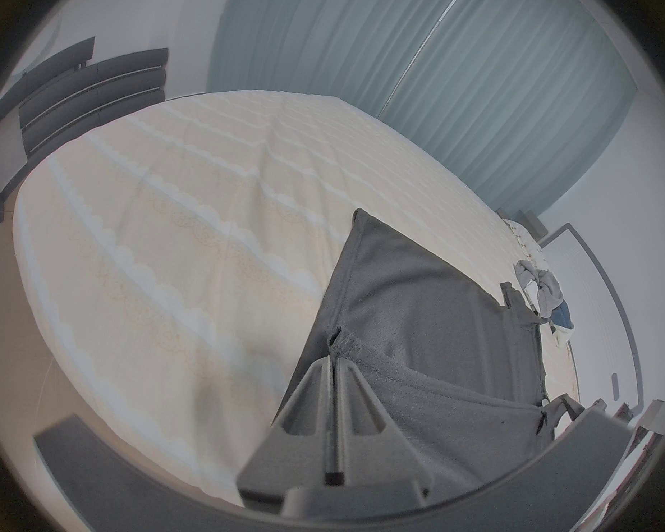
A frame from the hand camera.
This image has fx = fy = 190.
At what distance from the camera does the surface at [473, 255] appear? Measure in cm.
35.9 centimetres, roughly.
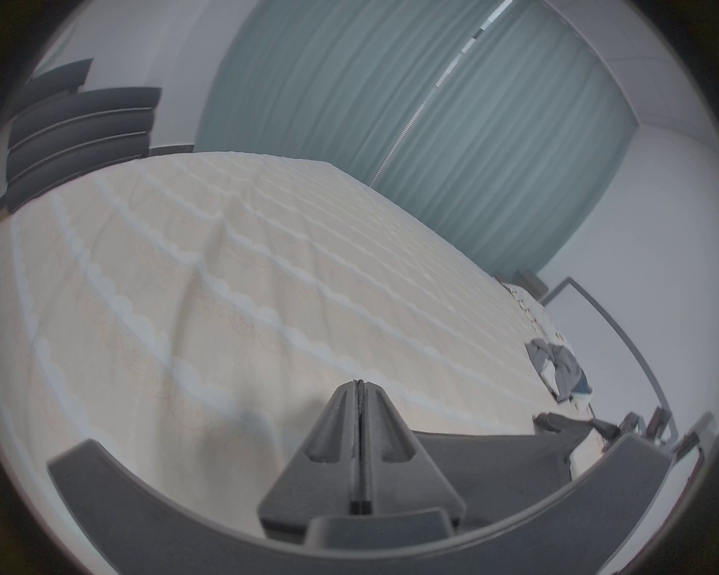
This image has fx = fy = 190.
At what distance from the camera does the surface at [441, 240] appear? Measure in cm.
99.2 centimetres, roughly.
